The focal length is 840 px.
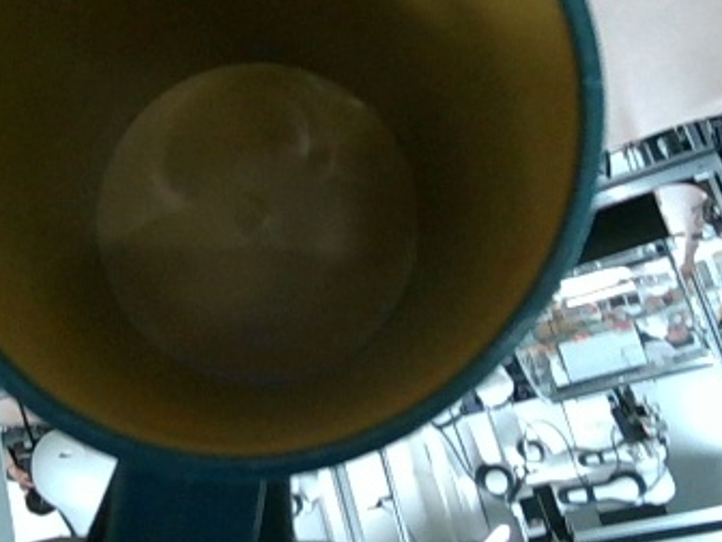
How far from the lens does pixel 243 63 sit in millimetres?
178

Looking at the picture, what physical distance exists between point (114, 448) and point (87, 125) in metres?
0.085

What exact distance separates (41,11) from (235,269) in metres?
0.072

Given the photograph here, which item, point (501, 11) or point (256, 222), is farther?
point (256, 222)

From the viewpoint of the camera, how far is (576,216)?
10.4 cm

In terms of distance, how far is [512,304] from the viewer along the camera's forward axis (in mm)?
109

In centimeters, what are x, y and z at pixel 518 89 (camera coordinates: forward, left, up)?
(11.9, -2.2, 2.6)

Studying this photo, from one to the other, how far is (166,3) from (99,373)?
0.069 m

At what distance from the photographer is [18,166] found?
0.134 meters

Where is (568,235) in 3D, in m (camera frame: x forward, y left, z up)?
(0.104, -0.025, 0.004)

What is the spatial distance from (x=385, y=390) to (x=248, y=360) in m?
0.062

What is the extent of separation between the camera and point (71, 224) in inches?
6.24

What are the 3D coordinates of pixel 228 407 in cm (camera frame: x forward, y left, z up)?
(13.7, 2.2, -2.2)

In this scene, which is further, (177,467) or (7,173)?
(7,173)

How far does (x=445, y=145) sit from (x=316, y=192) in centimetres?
3.7

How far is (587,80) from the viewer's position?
0.102 m

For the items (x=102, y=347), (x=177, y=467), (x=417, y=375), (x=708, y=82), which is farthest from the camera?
(x=708, y=82)

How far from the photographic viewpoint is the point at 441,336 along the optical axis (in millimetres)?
126

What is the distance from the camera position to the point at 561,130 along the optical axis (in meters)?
0.109

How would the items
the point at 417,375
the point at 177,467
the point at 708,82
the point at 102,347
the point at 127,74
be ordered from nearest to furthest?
the point at 177,467, the point at 417,375, the point at 102,347, the point at 127,74, the point at 708,82

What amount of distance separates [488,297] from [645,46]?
1.116 meters

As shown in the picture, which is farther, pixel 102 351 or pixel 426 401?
pixel 102 351

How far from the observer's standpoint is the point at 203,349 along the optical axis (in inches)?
6.87
